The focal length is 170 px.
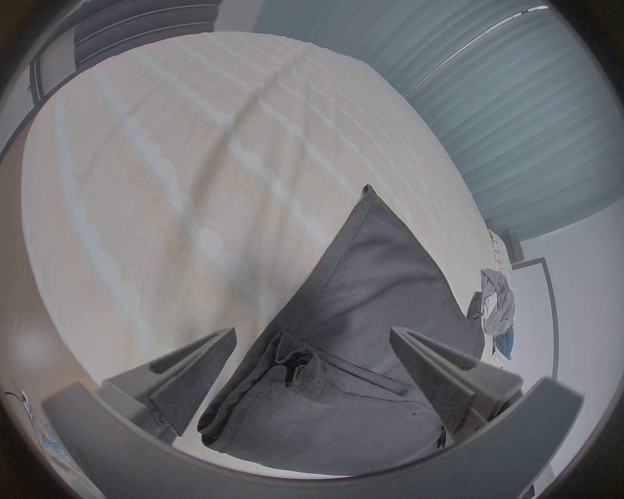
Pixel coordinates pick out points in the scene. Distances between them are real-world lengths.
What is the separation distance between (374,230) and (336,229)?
5.0 centimetres

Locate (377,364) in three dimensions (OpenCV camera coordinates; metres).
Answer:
(0.068, 0.118, 0.146)

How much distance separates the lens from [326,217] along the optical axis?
16.6 cm

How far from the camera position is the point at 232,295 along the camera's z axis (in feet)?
0.35

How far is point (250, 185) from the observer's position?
0.14 meters

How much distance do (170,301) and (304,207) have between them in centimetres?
13.2

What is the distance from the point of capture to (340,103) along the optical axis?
0.26 metres

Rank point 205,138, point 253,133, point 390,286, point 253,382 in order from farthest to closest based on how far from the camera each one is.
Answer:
point 390,286 > point 253,133 > point 205,138 > point 253,382

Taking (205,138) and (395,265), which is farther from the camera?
(395,265)

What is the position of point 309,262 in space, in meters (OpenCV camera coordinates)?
(-0.001, 0.011, 0.145)

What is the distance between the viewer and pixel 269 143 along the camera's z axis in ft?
0.51

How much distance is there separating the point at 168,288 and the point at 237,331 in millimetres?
54

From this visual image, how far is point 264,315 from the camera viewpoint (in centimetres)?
11.6

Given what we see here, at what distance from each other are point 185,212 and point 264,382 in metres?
0.13

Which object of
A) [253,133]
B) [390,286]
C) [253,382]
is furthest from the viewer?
[390,286]

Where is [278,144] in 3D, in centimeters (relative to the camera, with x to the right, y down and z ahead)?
(-3.5, -11.2, 16.1)

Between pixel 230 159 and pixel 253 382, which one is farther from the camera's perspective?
pixel 230 159

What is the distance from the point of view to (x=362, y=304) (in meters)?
0.15

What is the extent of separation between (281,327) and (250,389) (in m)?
0.05

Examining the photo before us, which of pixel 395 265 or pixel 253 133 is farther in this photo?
pixel 395 265

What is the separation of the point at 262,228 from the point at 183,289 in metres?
0.07

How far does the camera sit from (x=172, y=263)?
0.303 feet

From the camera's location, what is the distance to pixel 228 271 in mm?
111
